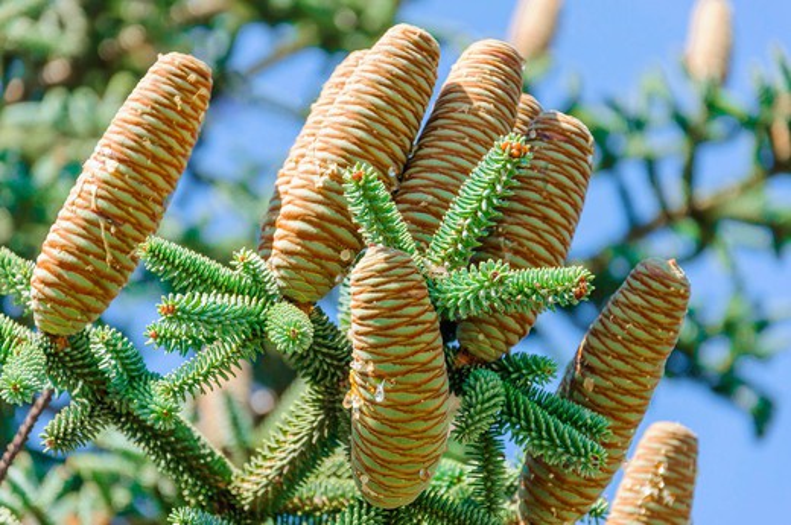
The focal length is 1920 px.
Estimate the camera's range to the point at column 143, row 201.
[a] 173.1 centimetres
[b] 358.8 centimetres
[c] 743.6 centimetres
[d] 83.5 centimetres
d

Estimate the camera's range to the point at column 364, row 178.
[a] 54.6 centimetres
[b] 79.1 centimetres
b

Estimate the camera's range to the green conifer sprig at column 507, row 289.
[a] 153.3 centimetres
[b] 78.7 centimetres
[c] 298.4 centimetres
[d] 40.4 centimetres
b

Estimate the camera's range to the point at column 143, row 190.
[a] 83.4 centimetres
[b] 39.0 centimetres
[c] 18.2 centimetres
a

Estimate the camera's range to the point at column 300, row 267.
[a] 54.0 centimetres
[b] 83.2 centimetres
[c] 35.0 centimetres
b

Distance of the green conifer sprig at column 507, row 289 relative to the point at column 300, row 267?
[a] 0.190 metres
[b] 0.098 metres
b

